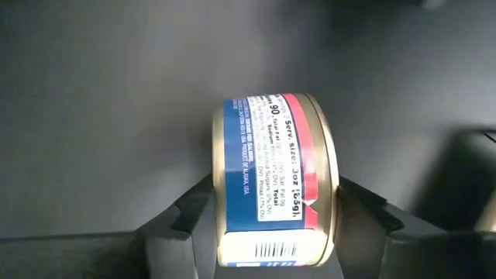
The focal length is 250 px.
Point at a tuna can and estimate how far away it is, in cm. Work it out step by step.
Position in the image: (273, 170)
Edge pixels: (212, 179), (339, 179)
Apparent span = 339 − 212 = 127 px
Actual span ≈ 4.3 cm
Distance from the camera = focal length × actual span ÷ apparent span = 250 × 4.3 ÷ 127 = 8.5 cm
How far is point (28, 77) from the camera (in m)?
0.177
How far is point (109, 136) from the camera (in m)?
0.189
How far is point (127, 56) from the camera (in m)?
0.187
